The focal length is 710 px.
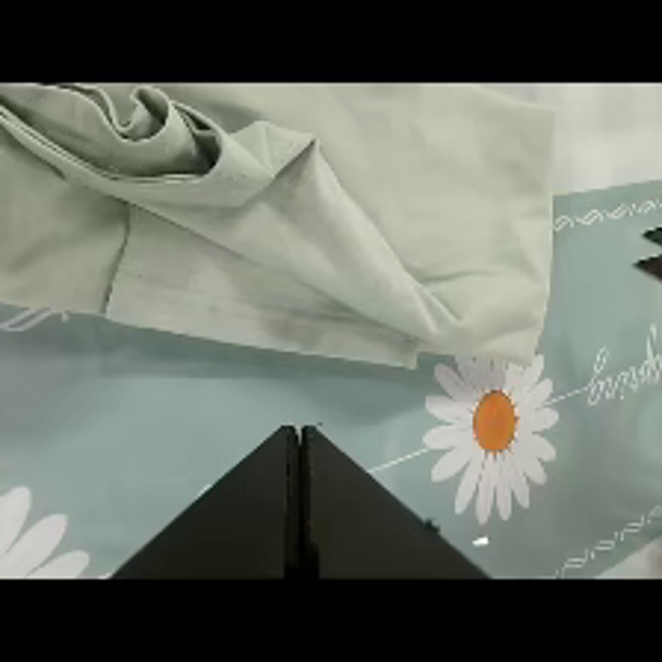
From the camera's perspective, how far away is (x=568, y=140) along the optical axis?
18.96 inches

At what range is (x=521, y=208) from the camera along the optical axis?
451 mm

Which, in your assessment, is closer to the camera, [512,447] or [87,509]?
[87,509]

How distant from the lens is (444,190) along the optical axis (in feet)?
1.363

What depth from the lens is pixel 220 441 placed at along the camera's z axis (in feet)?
1.087

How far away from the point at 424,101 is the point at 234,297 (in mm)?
171

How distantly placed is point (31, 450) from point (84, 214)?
0.329 feet

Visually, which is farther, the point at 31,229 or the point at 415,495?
the point at 415,495

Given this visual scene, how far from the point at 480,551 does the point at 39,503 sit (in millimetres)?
258

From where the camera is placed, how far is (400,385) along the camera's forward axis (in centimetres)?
39.2

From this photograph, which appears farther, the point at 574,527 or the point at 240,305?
the point at 574,527

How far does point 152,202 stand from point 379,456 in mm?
182

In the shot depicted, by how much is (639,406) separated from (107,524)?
0.393m

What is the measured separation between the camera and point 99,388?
0.301 meters

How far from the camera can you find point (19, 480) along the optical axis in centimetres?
28.2

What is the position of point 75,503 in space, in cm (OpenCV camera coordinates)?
(-9.6, 6.7, 29.4)

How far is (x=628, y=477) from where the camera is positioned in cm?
50.8

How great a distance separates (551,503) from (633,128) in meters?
0.283

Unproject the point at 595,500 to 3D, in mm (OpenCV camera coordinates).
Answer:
(197, 109, 486)

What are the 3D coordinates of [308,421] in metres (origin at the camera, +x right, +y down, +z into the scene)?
(0.000, 0.040, 0.358)

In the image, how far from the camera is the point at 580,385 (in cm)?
47.9
